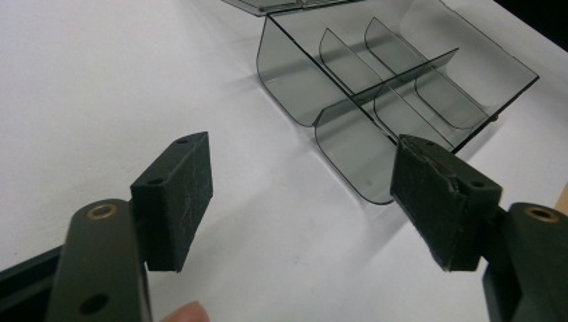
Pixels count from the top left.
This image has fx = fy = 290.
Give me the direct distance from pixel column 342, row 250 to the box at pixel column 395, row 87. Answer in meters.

0.141

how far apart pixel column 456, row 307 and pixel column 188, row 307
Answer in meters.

0.133

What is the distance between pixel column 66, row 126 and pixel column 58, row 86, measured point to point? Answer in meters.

0.028

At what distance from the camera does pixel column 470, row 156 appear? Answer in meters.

0.225

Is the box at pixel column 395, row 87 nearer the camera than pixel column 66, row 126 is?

No

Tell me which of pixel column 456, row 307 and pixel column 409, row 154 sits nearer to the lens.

pixel column 409, row 154

